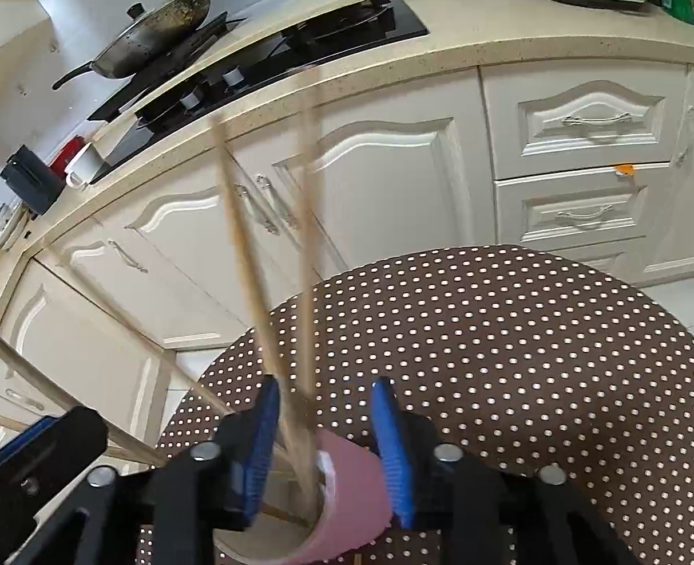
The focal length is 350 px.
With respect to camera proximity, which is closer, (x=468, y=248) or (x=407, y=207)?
(x=468, y=248)

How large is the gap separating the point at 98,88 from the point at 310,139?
101.5cm

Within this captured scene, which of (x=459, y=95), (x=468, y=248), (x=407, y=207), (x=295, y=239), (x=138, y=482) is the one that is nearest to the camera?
(x=138, y=482)

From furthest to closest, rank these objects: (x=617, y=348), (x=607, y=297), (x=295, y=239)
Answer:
(x=295, y=239)
(x=607, y=297)
(x=617, y=348)

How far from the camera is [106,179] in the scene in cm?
58.7

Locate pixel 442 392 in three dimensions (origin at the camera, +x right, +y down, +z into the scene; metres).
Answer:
(0.069, 0.078, 0.238)

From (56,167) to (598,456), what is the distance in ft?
4.931

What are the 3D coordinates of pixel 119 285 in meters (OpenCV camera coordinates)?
(-0.649, 0.003, 0.860)

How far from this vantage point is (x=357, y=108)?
1.485ft

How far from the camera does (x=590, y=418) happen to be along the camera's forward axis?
186 millimetres

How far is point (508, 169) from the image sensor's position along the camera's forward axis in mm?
522

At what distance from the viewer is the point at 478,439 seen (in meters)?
0.210

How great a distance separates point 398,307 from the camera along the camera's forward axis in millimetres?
290

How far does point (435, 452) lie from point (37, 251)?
1114 millimetres

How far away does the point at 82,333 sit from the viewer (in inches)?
34.74

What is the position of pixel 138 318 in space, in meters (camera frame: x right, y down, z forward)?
(-0.702, 0.117, 1.034)

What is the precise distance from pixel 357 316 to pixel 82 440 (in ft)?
0.772

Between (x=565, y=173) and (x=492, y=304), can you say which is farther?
(x=565, y=173)

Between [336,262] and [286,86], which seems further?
[336,262]

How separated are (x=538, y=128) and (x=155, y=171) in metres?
0.635

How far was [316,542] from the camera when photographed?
0.115 m

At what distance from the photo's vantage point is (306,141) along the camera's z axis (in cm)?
50.3

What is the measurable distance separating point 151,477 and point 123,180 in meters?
0.647
